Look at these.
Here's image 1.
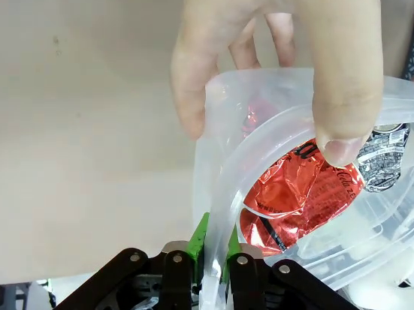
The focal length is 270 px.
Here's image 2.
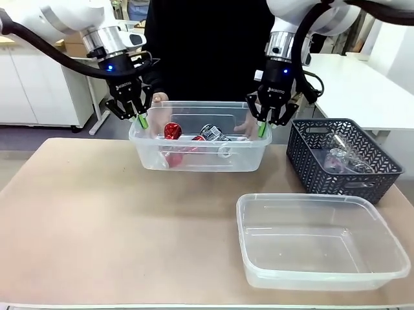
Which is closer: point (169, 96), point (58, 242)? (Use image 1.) Point (169, 96) is closer.
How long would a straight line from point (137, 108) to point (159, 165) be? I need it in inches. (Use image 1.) That's roughly 3.7 in.
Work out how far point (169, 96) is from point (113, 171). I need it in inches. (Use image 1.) Close to 5.0 in.
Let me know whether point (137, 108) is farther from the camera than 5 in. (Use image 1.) Yes
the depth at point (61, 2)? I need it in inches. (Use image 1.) Roughly 8.2 in.
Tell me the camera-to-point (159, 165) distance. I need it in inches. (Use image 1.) Roughly 14.5 in.
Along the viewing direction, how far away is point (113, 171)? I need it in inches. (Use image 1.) Somewhere near 13.7 in.
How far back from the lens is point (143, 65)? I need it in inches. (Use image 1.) Close to 11.0 in.
